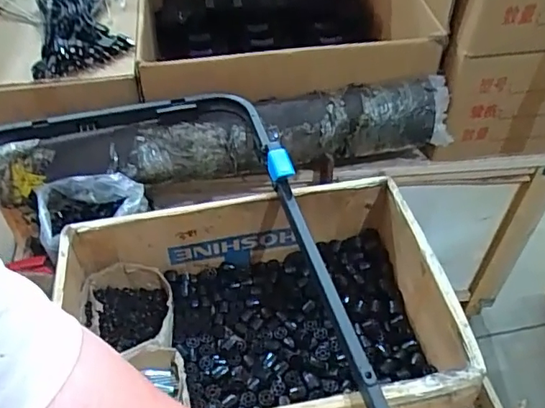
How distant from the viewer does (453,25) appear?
91.3 centimetres

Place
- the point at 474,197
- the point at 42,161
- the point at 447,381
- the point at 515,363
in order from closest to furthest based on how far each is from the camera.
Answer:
the point at 447,381 → the point at 42,161 → the point at 474,197 → the point at 515,363

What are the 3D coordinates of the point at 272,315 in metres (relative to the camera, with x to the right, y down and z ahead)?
(0.000, 0.181, 0.855)

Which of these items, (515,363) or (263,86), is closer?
(263,86)

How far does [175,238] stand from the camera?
32.57 inches

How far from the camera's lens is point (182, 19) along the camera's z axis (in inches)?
50.56

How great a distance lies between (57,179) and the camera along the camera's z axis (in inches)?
35.38

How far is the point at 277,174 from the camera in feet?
2.511

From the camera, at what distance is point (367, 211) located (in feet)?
2.850

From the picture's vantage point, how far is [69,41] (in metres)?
0.987

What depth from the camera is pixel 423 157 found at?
44.09 inches

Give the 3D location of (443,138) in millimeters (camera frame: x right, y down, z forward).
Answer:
(328, -125, 1036)

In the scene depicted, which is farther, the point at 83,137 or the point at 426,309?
the point at 83,137

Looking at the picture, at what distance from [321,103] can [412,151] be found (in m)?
0.265

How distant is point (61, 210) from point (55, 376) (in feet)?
2.424

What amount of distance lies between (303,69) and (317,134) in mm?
128

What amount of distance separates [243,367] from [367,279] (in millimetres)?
247

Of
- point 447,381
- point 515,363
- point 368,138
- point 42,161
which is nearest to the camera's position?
point 447,381

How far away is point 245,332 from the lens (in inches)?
33.18

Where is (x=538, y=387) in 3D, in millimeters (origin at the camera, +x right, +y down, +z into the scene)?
(749, 519, 1534)

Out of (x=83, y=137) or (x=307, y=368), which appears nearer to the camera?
(x=307, y=368)

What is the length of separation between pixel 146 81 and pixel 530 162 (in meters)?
0.811

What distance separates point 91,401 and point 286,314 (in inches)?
24.41
